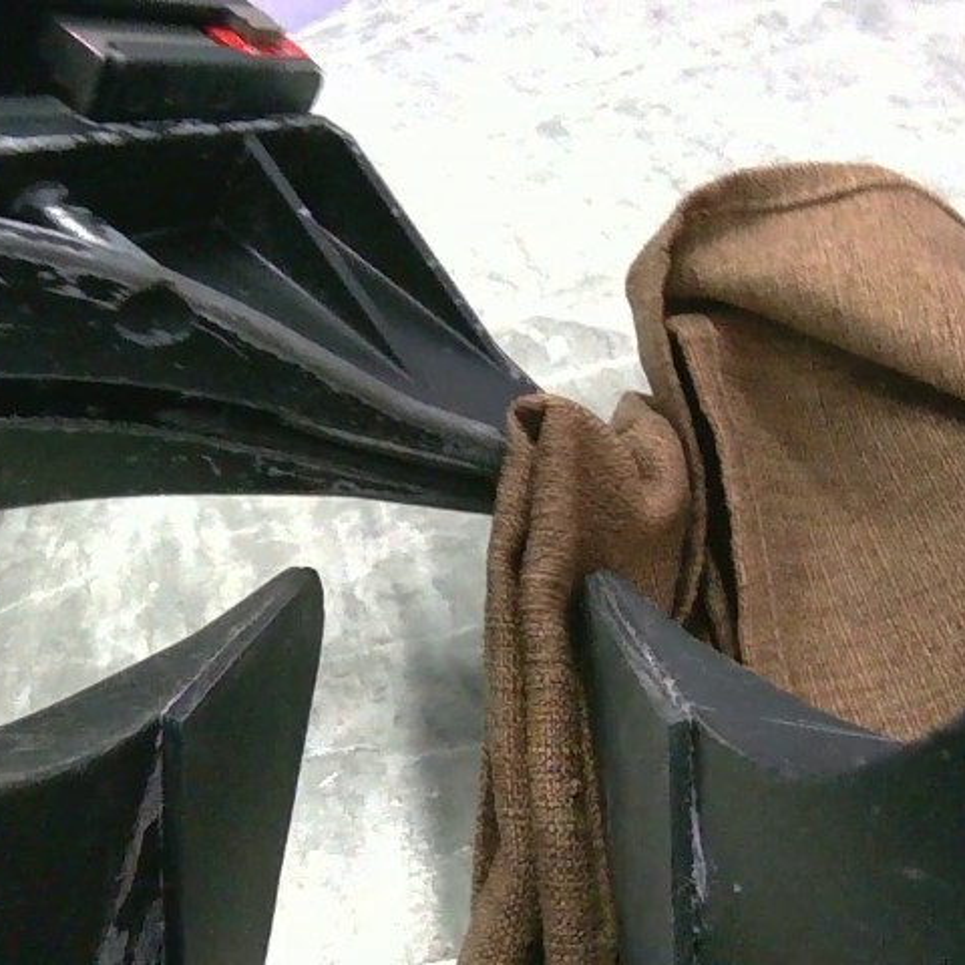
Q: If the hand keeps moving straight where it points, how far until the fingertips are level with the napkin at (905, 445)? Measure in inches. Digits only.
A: 0.9
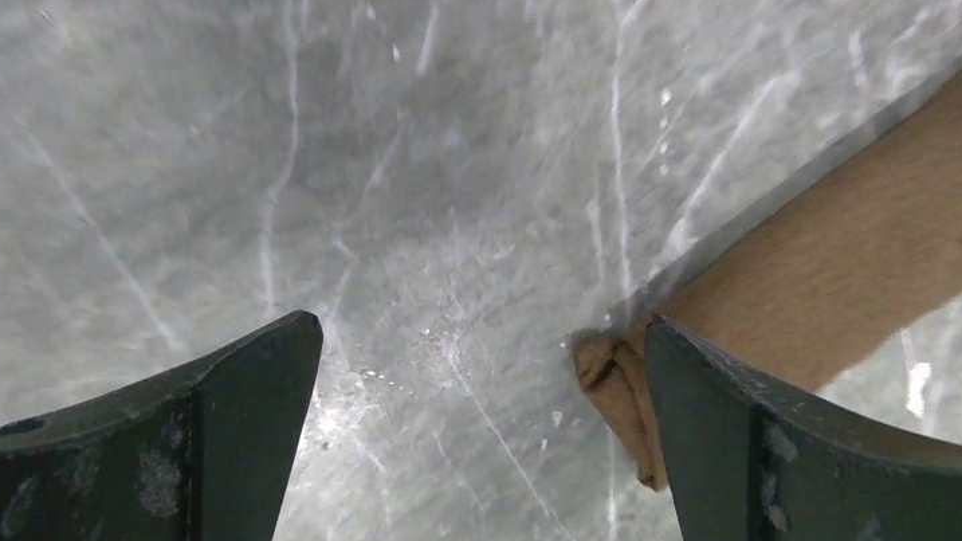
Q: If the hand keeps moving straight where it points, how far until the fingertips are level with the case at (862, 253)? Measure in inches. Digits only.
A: 3.2
